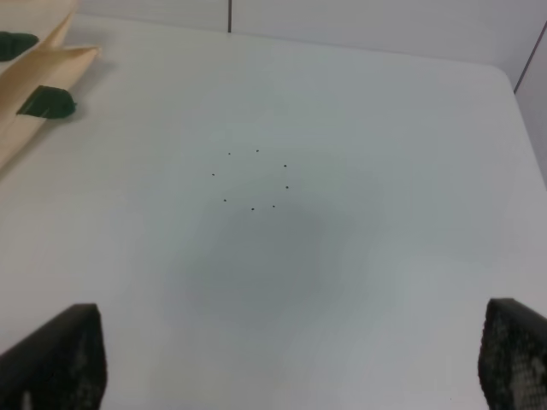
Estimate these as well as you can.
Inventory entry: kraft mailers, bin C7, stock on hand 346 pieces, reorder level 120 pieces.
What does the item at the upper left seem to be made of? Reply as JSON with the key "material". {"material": "paper or thin cardboard"}
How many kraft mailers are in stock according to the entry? 346 pieces
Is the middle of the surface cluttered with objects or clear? Clear of objects
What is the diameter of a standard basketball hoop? 18 inches (about 46 cm)
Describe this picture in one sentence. A pale tabletop with a ring of small black dots is seen from above, with a tan item with dark green patches at the upper left and dark gripper fingers in the lower corners.
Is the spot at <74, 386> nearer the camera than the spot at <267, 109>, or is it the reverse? The spot at <74, 386> is the nearer one.
